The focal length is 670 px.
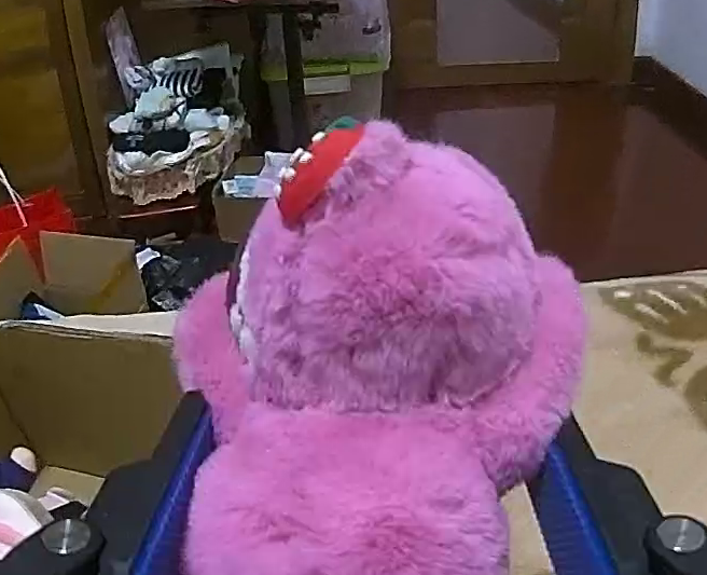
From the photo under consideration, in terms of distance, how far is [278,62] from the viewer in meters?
1.47

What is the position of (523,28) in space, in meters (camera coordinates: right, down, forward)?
(0.523, -0.793, 1.895)

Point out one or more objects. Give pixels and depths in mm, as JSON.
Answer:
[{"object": "pink plush bear", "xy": [377, 438], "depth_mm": 92}]

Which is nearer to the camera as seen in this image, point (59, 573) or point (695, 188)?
point (59, 573)

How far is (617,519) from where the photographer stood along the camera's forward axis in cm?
7.9

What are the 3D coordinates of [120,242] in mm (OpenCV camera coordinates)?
(-308, -56, 840)

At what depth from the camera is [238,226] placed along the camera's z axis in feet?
4.11

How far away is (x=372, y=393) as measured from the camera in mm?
94

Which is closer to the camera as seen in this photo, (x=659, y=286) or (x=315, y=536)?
(x=315, y=536)

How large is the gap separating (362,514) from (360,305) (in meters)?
0.03

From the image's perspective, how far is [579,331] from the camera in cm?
10.8

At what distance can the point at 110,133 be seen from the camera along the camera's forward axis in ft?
4.27

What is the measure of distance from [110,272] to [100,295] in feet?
0.11

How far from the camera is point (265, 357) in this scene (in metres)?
0.10

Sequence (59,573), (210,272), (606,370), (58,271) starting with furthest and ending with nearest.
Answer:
1. (210,272)
2. (58,271)
3. (606,370)
4. (59,573)

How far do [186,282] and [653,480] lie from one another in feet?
2.83

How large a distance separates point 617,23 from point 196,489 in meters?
2.12

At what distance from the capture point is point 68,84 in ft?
4.01
